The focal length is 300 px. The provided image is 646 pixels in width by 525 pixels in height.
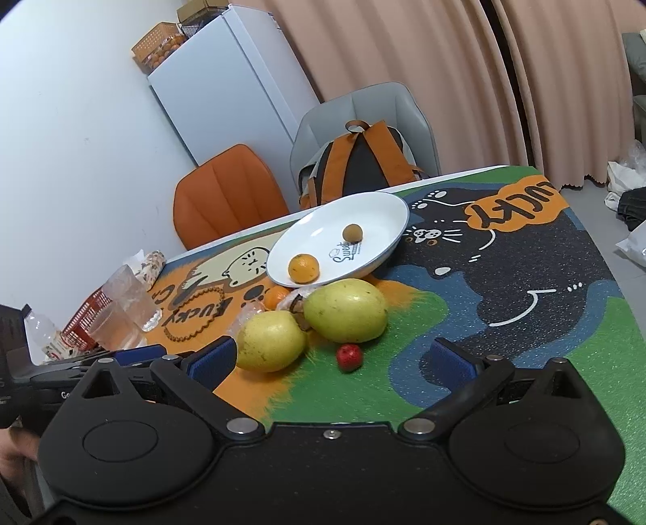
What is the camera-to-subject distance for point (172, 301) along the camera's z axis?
0.567m

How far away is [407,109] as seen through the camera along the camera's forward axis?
719 millimetres

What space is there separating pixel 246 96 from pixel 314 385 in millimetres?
1128

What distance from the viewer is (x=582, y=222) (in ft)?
3.673

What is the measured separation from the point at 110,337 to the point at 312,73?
144.1 cm

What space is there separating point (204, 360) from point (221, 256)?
0.562m

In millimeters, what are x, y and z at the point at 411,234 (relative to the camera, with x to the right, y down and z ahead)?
(106, -43, 393)

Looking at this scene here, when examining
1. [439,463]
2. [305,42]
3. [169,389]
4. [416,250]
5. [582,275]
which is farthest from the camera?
[305,42]

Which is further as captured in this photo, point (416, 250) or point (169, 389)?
point (416, 250)

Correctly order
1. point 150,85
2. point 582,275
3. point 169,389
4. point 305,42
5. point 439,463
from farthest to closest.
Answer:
point 305,42 → point 150,85 → point 582,275 → point 169,389 → point 439,463

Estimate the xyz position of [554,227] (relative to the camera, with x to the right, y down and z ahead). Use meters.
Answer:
(0.259, -0.044, 0.279)

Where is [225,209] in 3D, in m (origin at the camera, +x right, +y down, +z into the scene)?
(-0.444, -0.236, 1.195)

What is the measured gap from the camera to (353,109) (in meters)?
0.853

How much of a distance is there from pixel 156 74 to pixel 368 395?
1.452 metres

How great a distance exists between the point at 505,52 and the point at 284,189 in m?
1.271

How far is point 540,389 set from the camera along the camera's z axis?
65mm

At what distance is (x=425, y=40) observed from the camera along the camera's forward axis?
1.065 metres

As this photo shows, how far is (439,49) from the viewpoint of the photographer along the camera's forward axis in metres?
1.078

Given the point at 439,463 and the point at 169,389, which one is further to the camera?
the point at 169,389

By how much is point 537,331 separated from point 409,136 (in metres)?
0.660

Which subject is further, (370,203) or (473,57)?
(473,57)

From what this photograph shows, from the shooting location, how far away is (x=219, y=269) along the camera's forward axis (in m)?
0.576

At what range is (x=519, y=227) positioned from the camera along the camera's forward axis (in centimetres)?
30.8
